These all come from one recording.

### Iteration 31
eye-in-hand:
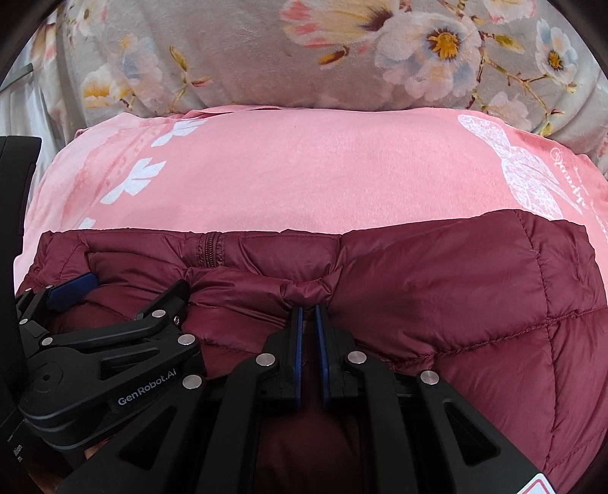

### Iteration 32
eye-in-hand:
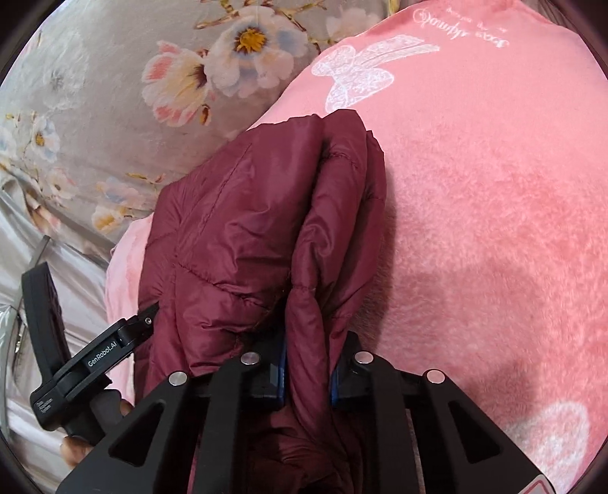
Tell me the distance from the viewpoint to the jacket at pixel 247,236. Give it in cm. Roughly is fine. 10 cm
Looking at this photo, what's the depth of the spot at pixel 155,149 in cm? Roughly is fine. 47 cm
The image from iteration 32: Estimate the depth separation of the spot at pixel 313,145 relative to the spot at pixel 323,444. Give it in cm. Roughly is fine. 4 cm
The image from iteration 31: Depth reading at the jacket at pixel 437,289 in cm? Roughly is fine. 9 cm
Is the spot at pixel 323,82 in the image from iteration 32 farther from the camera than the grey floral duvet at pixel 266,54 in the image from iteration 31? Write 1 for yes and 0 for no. 1
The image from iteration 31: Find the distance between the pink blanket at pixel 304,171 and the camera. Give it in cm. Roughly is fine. 24 cm
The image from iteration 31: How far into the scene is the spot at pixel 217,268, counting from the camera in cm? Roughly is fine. 13 cm
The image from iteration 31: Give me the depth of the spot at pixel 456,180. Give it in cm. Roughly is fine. 20 cm
